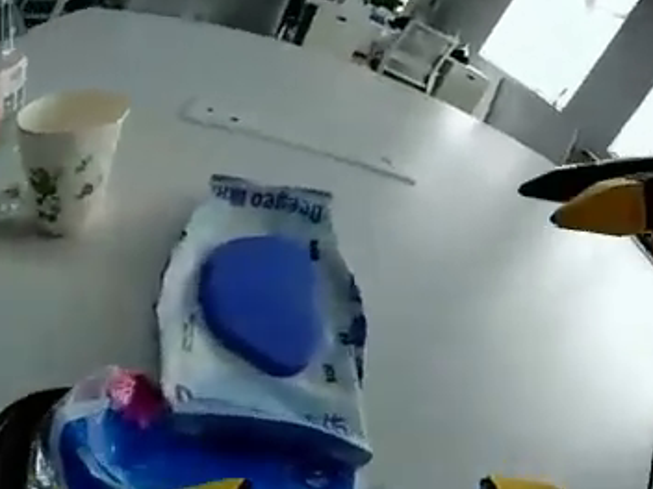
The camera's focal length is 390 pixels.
Is the blue packet at (x=247, y=380) less than 30 cm out from the lens? True or false?
True.
Pixel (x=642, y=206) to the blue packet at (x=247, y=380), how far? Use centimetres. Use a full sentence.
In the real scene, pixel (x=642, y=206) and the blue packet at (x=247, y=380) are separated by 21.6 cm, point to point.
Say which is more distant from the camera: pixel (x=405, y=258) or pixel (x=301, y=37). Use a full sentence.
Between pixel (x=405, y=258) and pixel (x=301, y=37), the greater distance from the camera belongs to pixel (x=301, y=37).
Work out how far pixel (x=49, y=373) is from pixel (x=99, y=134). Use centimetres. Use a full sentence.
The actual distance between pixel (x=49, y=373) and pixel (x=99, y=134) is close to 13.2 cm.
Let me know the depth of pixel (x=49, y=373). Use centimetres. Use a full sentence.
The camera is separated from pixel (x=49, y=373) by 15.7 cm.
